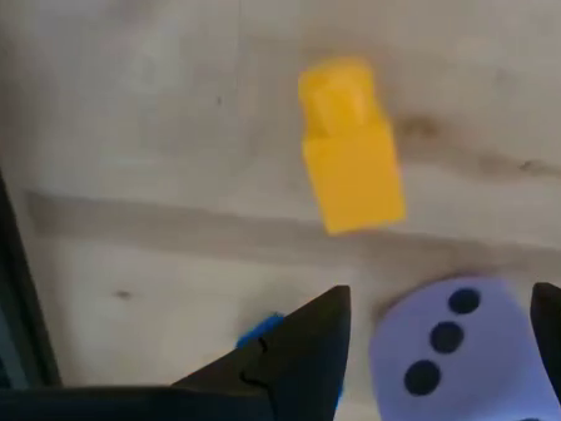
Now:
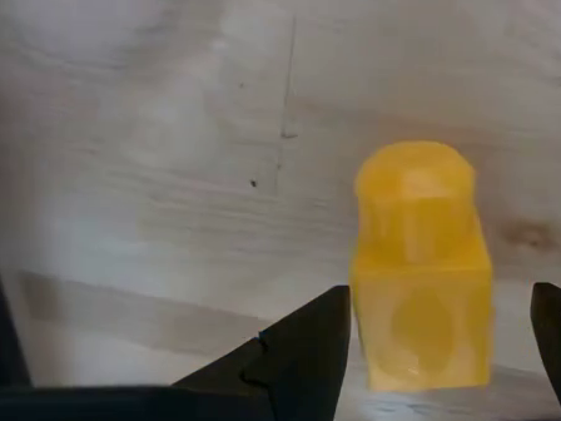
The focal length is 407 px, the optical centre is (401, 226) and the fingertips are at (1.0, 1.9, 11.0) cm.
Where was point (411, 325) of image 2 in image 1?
[346, 179]
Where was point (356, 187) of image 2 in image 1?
[298, 92]
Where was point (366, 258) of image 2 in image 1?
[312, 136]
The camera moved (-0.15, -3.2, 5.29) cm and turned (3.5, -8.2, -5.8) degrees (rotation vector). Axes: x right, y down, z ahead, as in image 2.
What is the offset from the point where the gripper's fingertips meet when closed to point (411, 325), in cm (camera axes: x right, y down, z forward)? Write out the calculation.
Match in image 1: (346, 179)
Lens distortion: small
Without the rotation = (346, 179) rotated by (-3.5, 8.2, 5.8) degrees = (408, 202)
Parallax in y = 202 - 325 = -123 px
Pixels from centre = 202 - 226 = -24 px
Depth = (focal length * move down - pixels from centre * move ahead) / parallax = (407 * (-3.2) - (-24) * 5.29) / (-123) = (-1302.4 - (-126.96)) / (-123) = -1175.44 / (-123) = 9.6 cm
Right of the camera = (x - centre x) * depth / focal length = (411 - 401) * 9.6 / 407 = 0.2 cm
Down from the camera = (y - centre y) * depth / focal length = (325 - 226) * 9.6 / 407 = 2.3 cm
Offset = (right, down, depth) - fingertips = (0.2, 2.3, 9.6) - (1.0, 1.9, 11.0) = (-0.8, 0.4, -1.4) cm
Between the fingers? yes
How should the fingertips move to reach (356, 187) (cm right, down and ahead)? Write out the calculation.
Match in image 1: (298, 92)
Lens distortion: small
Without the rotation = (298, 92) rotated by (-3.5, 8.2, 5.8) degrees = (372, 115)
Parallax in y = 115 - 187 = -72 px
Pixels from centre = 115 - 226 = -111 px
Depth = (focal length * move down - pixels from centre * move ahead) / parallax = (407 * (-3.2) - (-111) * 5.29) / (-72) = (-1302.4 - (-587.19)) / (-72) = -715.21 / (-72) = 9.9 cm
Right of the camera = (x - centre x) * depth / focal length = (356 - 401) * 9.9 / 407 = -1.1 cm
Down from the camera = (y - centre y) * depth / focal length = (187 - 226) * 9.9 / 407 = -0.9 cm
Offset = (right, down, depth) - fingertips = (-1.1, -0.9, 9.9) - (1.0, 1.9, 11.0) = (-2.1, -2.8, -1.1) cm
Between the fingers? no
